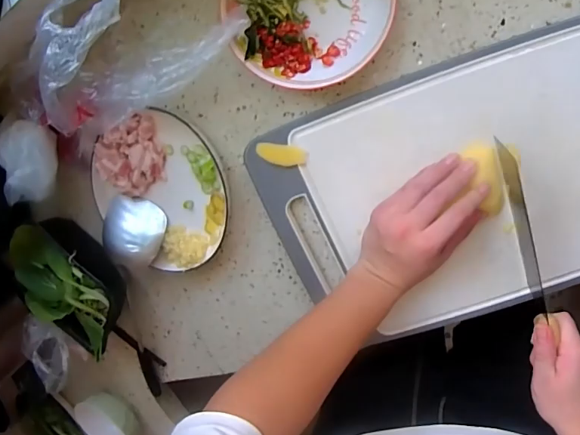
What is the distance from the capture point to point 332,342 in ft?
1.399

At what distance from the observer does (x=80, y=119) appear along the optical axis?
1.595ft

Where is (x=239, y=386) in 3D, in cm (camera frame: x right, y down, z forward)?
(-5.0, 14.6, 39.1)

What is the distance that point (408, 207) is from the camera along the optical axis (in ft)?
1.448

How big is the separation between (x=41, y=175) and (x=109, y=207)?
10.9 cm

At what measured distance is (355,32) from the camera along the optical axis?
1.444 ft

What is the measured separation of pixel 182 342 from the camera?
696 millimetres

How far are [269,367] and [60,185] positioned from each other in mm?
444

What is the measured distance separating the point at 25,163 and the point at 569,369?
2.179ft

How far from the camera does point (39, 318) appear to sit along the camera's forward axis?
2.179ft

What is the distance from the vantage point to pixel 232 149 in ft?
1.764

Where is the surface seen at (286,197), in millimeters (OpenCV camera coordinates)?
(-4, -22, 527)

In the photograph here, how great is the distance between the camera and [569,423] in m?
0.362

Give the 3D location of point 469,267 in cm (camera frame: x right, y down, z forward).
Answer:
(19.7, 5.9, 49.0)

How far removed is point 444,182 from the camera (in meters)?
0.433
